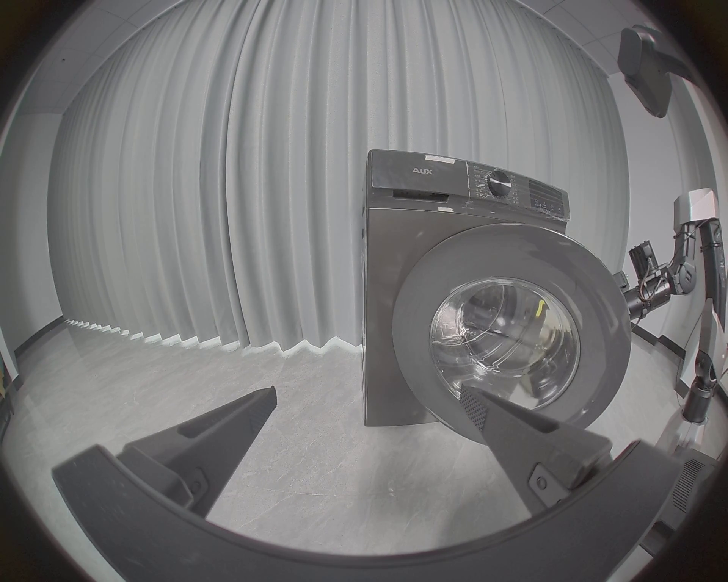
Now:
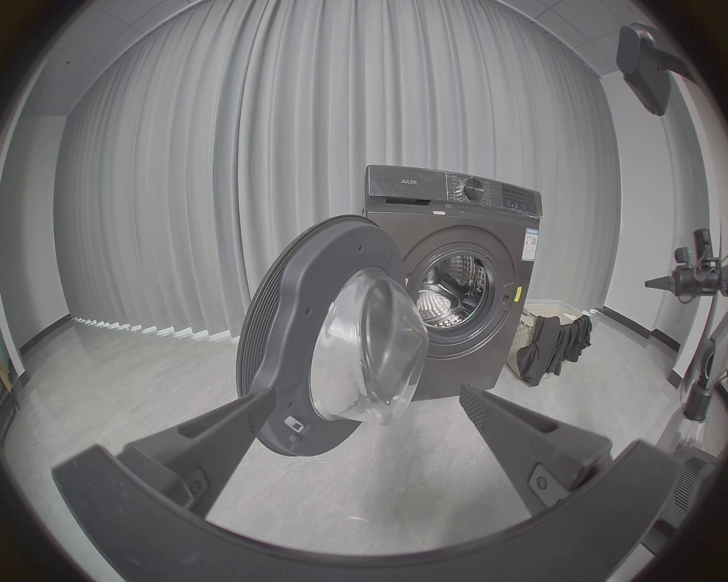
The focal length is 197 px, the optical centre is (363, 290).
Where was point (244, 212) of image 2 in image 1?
[232, 210]
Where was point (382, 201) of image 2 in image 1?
[388, 195]
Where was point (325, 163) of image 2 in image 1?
[322, 155]
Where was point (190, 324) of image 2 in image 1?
[179, 330]
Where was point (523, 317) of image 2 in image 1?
[542, 333]
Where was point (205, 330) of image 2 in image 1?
[195, 337]
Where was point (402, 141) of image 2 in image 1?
[407, 132]
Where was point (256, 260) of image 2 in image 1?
[245, 263]
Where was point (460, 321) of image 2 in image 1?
[473, 336]
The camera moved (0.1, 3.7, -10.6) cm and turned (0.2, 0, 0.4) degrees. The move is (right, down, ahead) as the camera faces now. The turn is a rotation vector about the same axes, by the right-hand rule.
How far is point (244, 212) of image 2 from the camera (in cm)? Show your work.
Match in image 1: (232, 210)
Lens distortion: too large to triangulate
Depth ≈ 89.8 cm
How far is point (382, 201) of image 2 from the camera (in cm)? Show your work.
Match in image 1: (388, 195)
Lens distortion: small
With the camera's turn undone = (388, 195) rotated by (-0.2, 0, -0.4) degrees = (387, 196)
Shift in x = 387 - 382 = 5 px, too small to triangulate
Depth ≈ 48.7 cm
